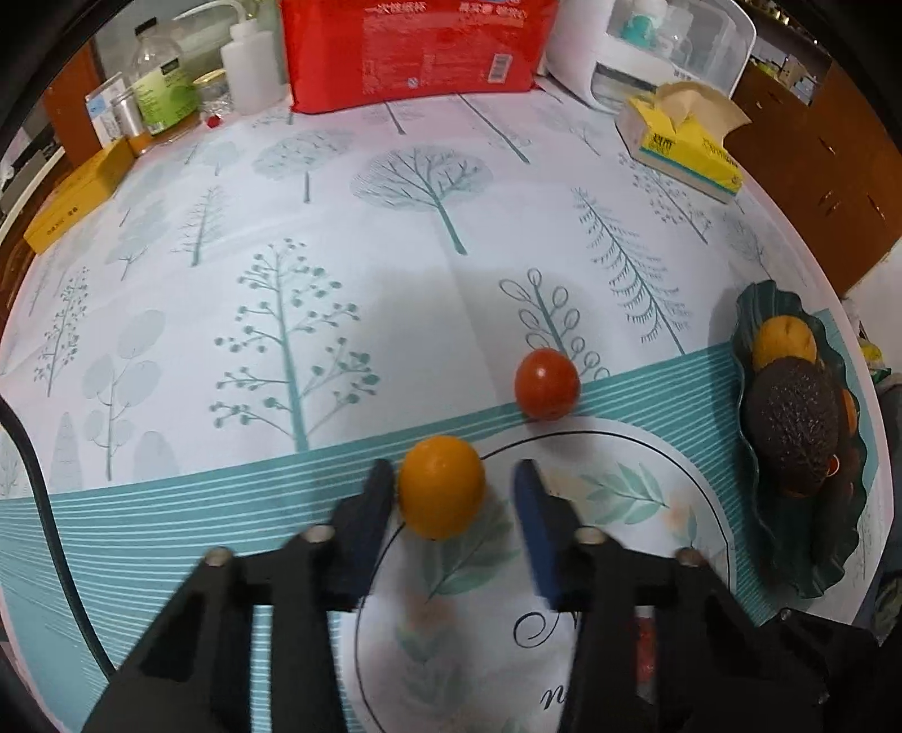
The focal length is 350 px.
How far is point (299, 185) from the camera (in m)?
0.200
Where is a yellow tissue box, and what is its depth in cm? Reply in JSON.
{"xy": [684, 147], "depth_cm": 22.1}
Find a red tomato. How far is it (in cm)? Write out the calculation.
Position in the image: (547, 384)
Endpoints: (546, 347), (546, 421)
Size in pixels = 421 - 347 = 74 px
Real size ~ 3.0 cm
Distance from the camera = focal length * real size / size in pixels = 350 * 3.0 / 74 = 14.2 cm
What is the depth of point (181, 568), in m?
0.105
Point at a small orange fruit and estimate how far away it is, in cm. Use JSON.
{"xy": [443, 488], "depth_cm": 10.7}
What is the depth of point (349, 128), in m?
0.237
